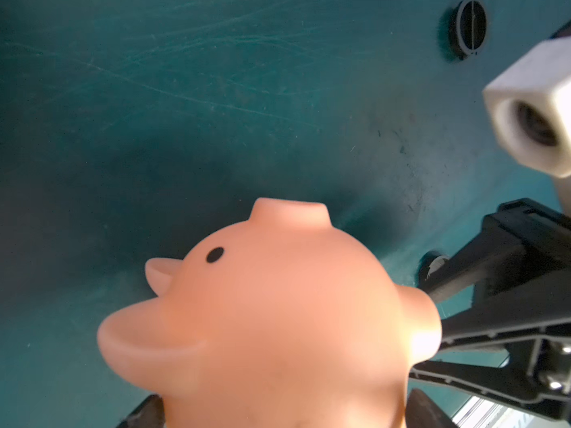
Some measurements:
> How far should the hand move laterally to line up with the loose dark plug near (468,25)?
right by 131mm
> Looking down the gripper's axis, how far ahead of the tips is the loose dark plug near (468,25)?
171mm
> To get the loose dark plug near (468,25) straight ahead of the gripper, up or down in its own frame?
up
